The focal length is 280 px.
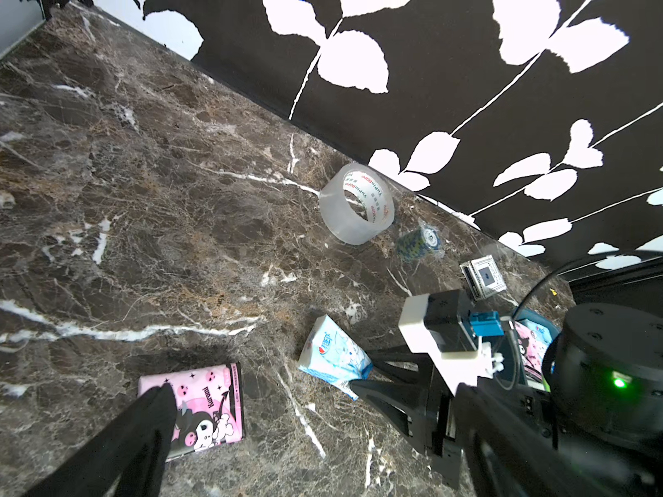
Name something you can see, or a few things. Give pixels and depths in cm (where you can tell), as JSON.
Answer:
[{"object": "grey square", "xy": [485, 279], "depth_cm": 51.4}, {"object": "clear tape roll", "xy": [357, 208]}, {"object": "pink cartoon pack", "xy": [209, 408], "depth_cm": 20.6}, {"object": "small blue-green roll", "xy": [420, 242], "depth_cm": 40.6}]

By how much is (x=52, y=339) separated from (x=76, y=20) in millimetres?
321

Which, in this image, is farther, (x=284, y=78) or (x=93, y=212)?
(x=284, y=78)

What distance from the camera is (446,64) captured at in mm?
371

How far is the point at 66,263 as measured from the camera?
211 mm

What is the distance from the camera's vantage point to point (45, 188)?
0.724ft

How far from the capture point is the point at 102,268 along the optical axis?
224 mm

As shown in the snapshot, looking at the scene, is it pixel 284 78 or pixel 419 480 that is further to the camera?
pixel 284 78

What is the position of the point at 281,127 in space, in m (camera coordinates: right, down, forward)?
(-0.074, -0.165, 0.400)

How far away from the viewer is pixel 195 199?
0.952 ft

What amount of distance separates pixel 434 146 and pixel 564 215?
1.160ft

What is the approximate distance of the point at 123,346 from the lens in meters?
0.213

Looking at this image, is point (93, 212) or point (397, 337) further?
point (397, 337)

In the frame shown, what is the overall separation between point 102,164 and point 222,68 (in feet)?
0.727

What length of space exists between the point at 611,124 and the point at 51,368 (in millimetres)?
705

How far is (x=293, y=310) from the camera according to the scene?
0.305 meters

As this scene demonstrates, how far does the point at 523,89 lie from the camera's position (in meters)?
0.394

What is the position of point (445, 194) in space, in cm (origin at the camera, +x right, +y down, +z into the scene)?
(23.2, -10.5, 58.1)
